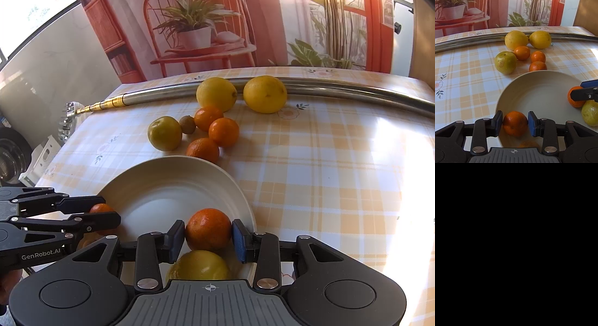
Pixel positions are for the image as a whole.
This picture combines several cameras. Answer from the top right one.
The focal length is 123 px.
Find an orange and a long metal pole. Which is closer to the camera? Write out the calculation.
Orange: pixel (515, 125), depth ≈ 13.2 cm
Long metal pole: pixel (467, 44), depth ≈ 31.7 cm
Comparison: 13.2 < 31.7
Closer to the camera: orange
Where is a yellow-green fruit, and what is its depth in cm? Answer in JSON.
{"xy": [592, 113], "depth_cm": 15.9}
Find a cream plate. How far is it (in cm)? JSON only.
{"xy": [541, 92], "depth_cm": 22.3}
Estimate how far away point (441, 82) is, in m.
0.229
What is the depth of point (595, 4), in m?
0.468
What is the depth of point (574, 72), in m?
0.282
